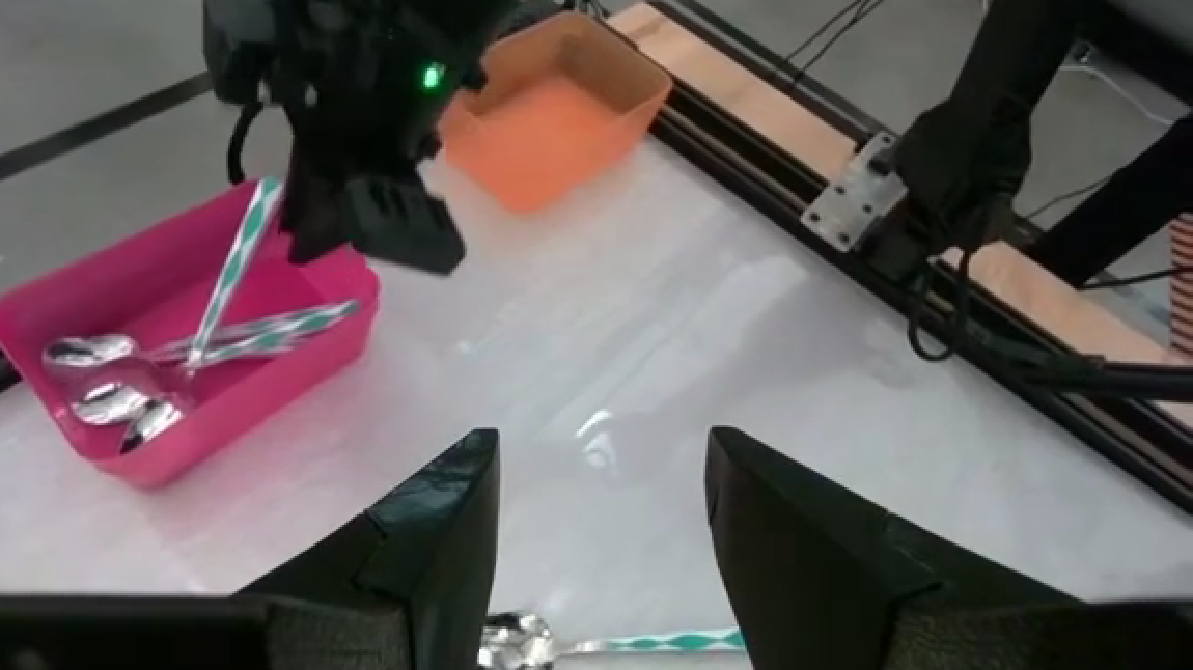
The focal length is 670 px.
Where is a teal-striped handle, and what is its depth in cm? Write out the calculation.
Pixel: (260, 214)
Endpoints: (193, 367), (274, 180)
Span in the image = √((274 - 193)² + (367 - 180)²) = 204 px
Physical span ≈ 12.9 cm
Depth = focal length · physical span / span in the image = 670 · 12.9 / 204 = 42.4 cm
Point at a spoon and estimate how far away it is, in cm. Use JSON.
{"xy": [521, 650], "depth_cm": 38.1}
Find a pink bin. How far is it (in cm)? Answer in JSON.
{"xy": [135, 291], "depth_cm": 42.3}
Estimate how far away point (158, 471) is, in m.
0.376
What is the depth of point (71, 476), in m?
0.387
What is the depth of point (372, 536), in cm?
7.0
